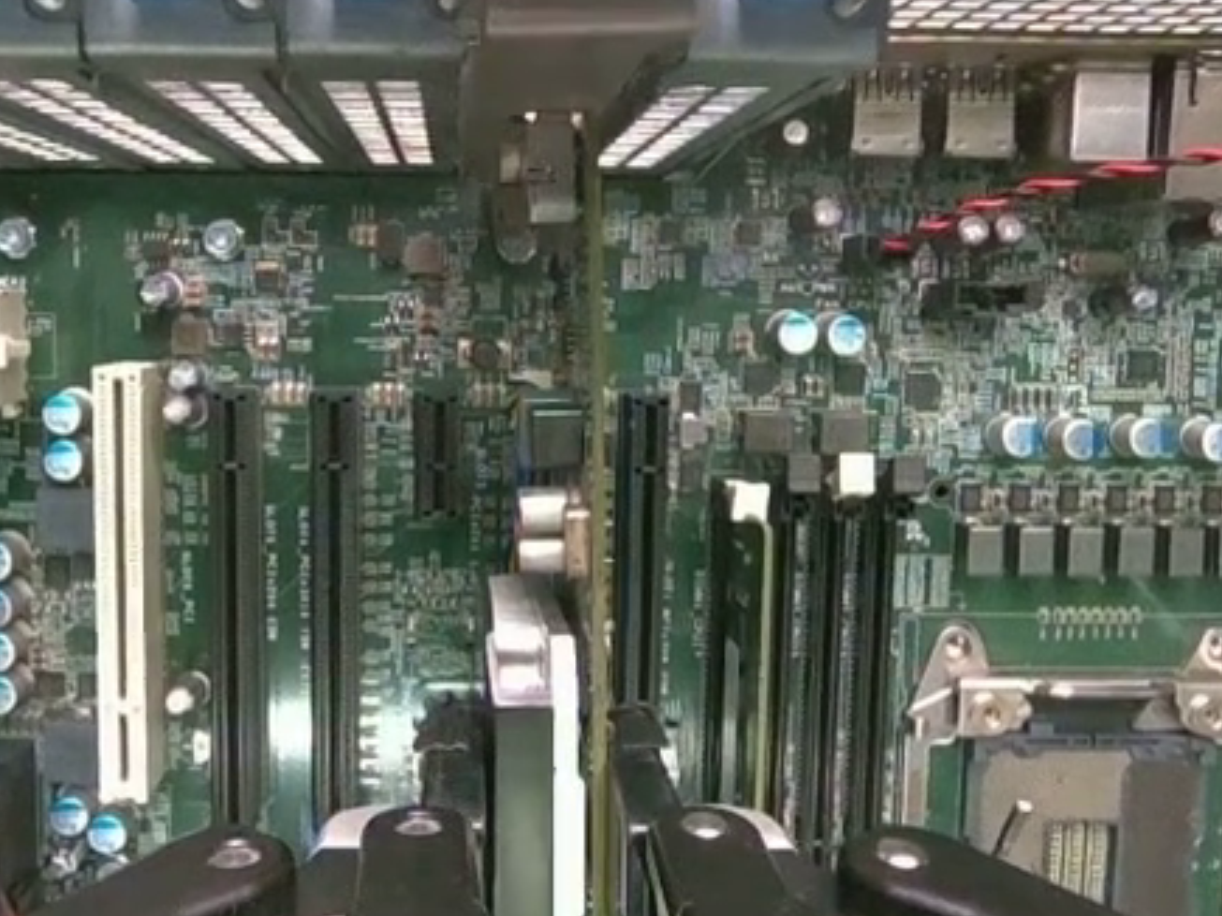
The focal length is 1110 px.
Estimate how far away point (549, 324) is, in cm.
22.3
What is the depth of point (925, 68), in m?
0.202
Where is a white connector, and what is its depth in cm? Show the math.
Location: (127, 389)
Opposite edges: (126, 363), (132, 801)
Size in pixels = √((132 - 126)² + (801 - 363)²) = 438 px
Actual size ≈ 8.6 cm
Depth = focal length · actual size / size in pixels = 1110 · 8.6 / 438 = 21.8 cm
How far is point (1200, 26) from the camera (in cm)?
17.8
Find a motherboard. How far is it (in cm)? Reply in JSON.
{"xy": [950, 495], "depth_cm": 22.7}
